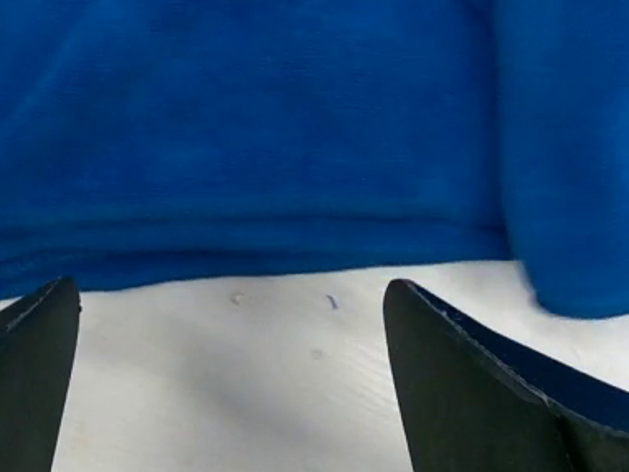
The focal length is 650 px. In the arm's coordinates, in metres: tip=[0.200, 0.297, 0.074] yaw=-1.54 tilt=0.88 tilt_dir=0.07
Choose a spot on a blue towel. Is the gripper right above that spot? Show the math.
Blue towel: at (202, 43)
Going straight down, the gripper lands at: (241, 274)
Gap right in the image ≈ -0.010 m
Gap up in the image ≈ 0.068 m
Image right, in the arm's axes = (cos(yaw), sin(yaw)) = (cos(-1.54), sin(-1.54)) = (0.031, -1.000)
Image up, in the arm's axes = (-sin(yaw), cos(yaw)) = (1.000, 0.031)
Move = gap right × image right + gap up × image up = -0.010 × (0.031, -1.000) + 0.068 × (1.000, 0.031) = (0.068, 0.012) m
Target = tip + move = (0.200, 0.297) + (0.068, 0.012) = (0.268, 0.309) m
Distance to move = √(0.068² + 0.012²) = 0.069 m
Lined up (within 0.02 m)? 0.069 ≥ 0.02, so no
